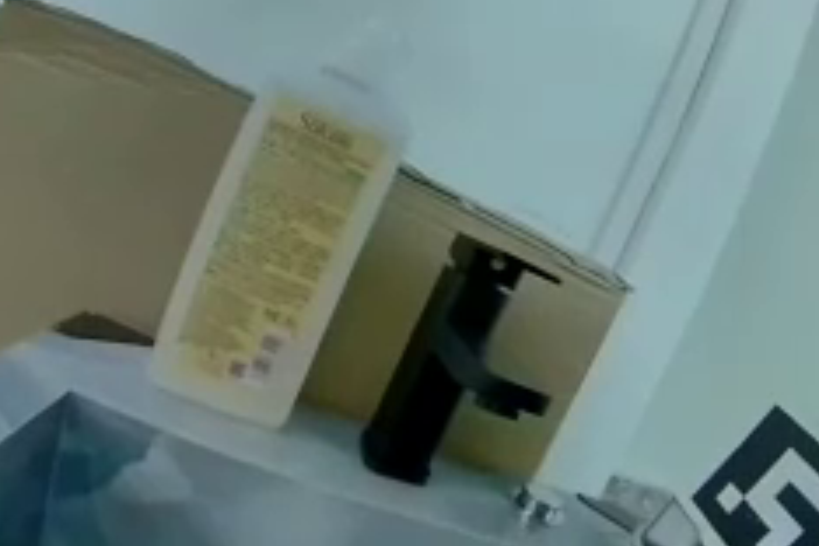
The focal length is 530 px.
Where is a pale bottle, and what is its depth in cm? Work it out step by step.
Position in the image: (267, 257)
Edge pixels: (215, 191), (359, 254)
Span in the image = sqrt((359 - 215)^2 + (254 - 191)^2) = 157 px
True span ≈ 9.5 cm
Distance from the camera = focal length * true span / span in the image = 530 * 9.5 / 157 = 32.1 cm
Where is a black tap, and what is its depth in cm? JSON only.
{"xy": [446, 348], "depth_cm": 30.2}
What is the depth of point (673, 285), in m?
0.509
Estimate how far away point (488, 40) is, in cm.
45.0
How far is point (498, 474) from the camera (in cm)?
45.4
